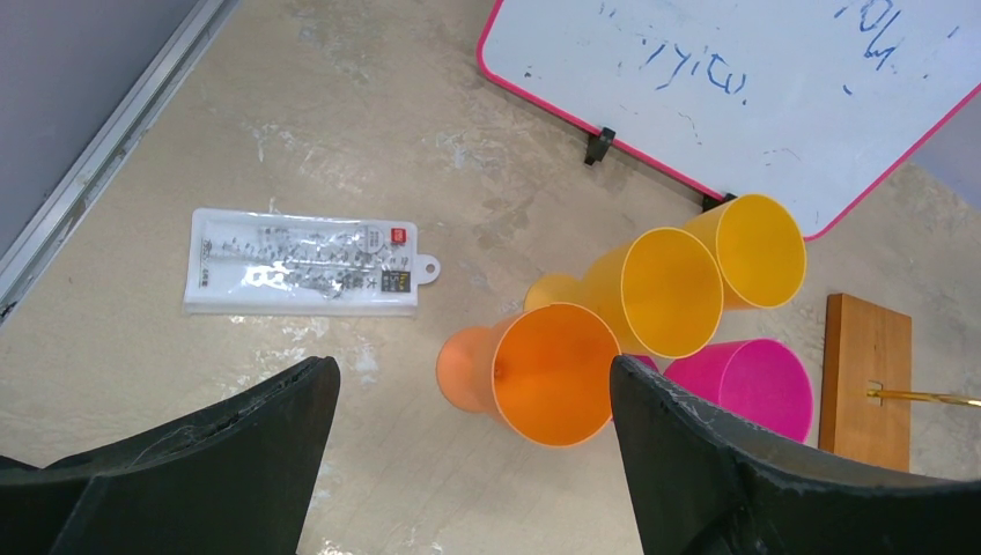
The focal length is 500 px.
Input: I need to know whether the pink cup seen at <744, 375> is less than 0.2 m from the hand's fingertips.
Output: no
